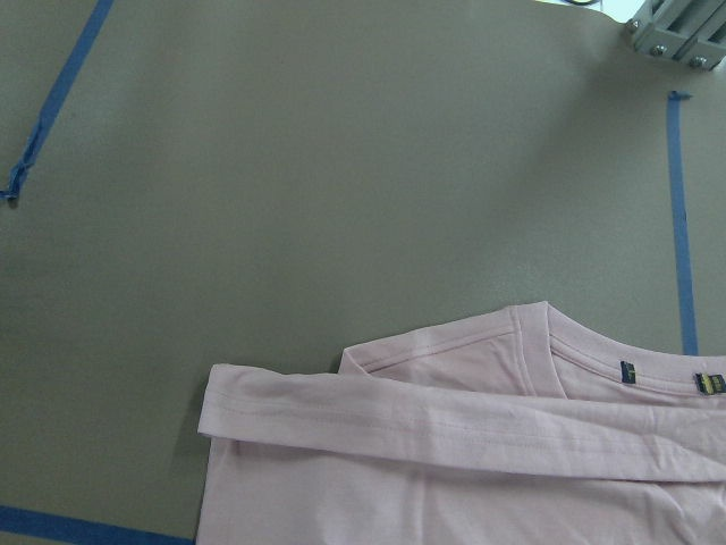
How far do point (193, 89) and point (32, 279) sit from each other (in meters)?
0.15

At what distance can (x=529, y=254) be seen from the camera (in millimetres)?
321

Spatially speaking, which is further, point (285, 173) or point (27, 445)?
point (285, 173)

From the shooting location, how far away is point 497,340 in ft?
0.97

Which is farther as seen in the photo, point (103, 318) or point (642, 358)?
point (642, 358)

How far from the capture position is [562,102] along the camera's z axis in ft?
1.21

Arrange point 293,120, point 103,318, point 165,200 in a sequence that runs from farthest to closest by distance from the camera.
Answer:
1. point 293,120
2. point 165,200
3. point 103,318

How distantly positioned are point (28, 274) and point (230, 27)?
0.660 ft

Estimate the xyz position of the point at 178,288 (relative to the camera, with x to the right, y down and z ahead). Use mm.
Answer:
(-98, 7, 281)

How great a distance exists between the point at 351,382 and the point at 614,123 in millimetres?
263

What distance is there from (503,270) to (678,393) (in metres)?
0.12

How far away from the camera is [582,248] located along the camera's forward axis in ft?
1.08

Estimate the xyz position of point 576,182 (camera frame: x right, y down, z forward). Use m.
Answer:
(0.140, -0.061, 0.346)

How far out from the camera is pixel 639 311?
12.49 inches

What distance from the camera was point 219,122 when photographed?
12.73 inches

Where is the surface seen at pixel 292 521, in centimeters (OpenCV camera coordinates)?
(-3.3, 11.5, 24.6)

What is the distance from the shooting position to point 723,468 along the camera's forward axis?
0.29 meters

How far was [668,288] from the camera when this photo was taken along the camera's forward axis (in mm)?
326

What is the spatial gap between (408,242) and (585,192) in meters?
0.13

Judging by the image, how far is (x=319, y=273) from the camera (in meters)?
0.30

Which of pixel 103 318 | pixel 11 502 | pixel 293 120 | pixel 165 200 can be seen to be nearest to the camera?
pixel 11 502

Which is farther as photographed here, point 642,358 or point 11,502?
point 642,358

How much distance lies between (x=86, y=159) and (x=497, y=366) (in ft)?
0.85
